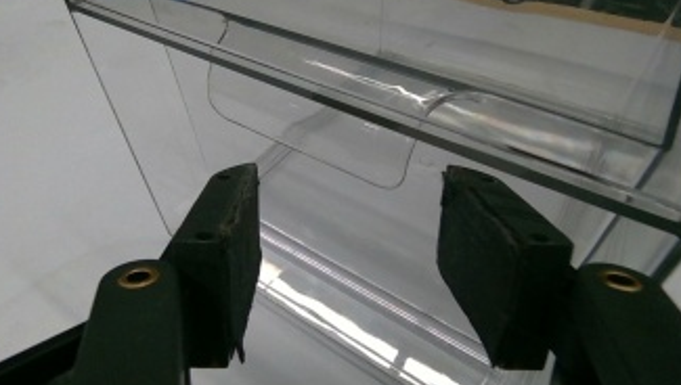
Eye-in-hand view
Please tell me the depth of pixel (227, 308) as seen from the camera.
~7.5 cm.
How far back from the lens is pixel (130, 109)?
~14.4 cm.
Compute the depth of pixel (40, 137) in camera coordinates.
~26.2 cm.
